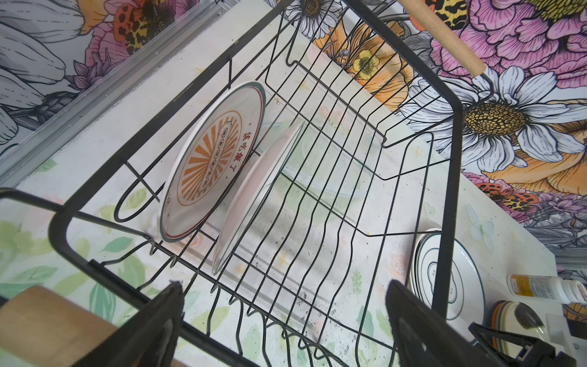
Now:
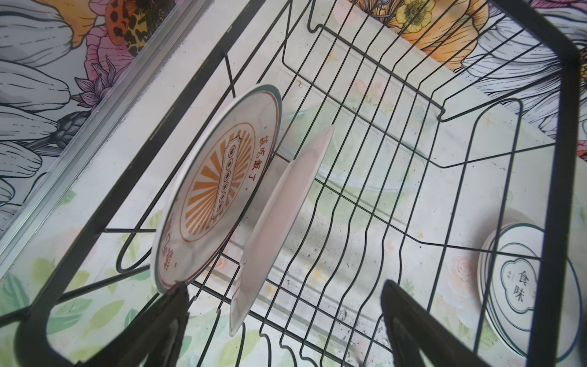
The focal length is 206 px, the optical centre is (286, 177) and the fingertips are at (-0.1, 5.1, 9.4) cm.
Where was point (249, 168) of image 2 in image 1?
[231, 158]
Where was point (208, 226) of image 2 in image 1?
[194, 197]
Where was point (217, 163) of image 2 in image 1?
[209, 144]
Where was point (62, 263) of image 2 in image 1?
[82, 187]
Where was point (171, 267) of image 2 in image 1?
[168, 215]
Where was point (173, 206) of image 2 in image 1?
[180, 162]
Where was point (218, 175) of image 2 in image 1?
[209, 153]
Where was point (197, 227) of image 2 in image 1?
[188, 192]
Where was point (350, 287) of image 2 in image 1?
[308, 271]
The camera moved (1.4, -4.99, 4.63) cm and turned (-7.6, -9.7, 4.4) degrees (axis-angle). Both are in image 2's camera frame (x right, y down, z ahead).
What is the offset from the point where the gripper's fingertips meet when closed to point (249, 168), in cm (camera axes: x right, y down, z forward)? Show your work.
Same point in image 1: (231, 158)
Lens distortion: small
With the camera's turn undone = (231, 158) rotated by (7.6, 9.7, -4.4) degrees = (264, 134)
Disparity in y = 134 - 168 = -34 px
Pixels from centre = 134 - 177 = -43 px
Depth = (focal length · move down - pixels from centre · move ahead) / disparity = (206 · (-4.99) - (-43) · 4.63) / (-34) = (-1027.94 - (-199.09)) / (-34) = -828.85 / (-34) = 24.4 cm
Right of the camera ≈ -4.4 cm
Down from the camera ≈ -0.9 cm
Offset = (right, down, depth) - fingertips = (-4.4, -0.9, 24.4) - (-0.1, 5.1, 9.4) = (-4.3, -6.0, 15.0) cm
Would the fingertips close on that exact spot? no
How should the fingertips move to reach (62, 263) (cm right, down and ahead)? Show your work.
Same point in image 1: (82, 187)
Lens distortion: small
With the camera's turn undone = (82, 187) rotated by (7.6, 9.7, -4.4) degrees = (142, 172)
Disparity in y = 172 - 263 = -91 px
Pixels from centre = 172 - 177 = -5 px
Depth = (focal length · move down - pixels from centre · move ahead) / disparity = (206 · (-4.99) - (-5) · 4.63) / (-91) = (-1027.94 - (-23.15)) / (-91) = -1004.79 / (-91) = 11.0 cm
Right of the camera ≈ -11.9 cm
Down from the camera ≈ 4.4 cm
Offset = (right, down, depth) - fingertips = (-11.9, 4.4, 11.0) - (-0.1, 5.1, 9.4) = (-11.8, -0.7, 1.6) cm
Would the fingertips close on that exact spot? no
